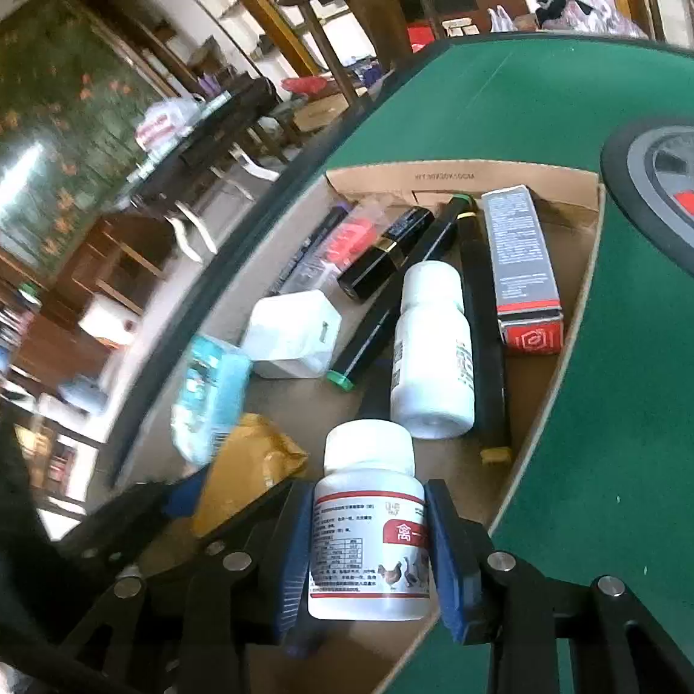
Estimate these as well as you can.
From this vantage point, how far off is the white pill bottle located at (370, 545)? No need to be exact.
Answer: 10 centimeters
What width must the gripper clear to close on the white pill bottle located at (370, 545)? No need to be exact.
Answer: 3 centimeters
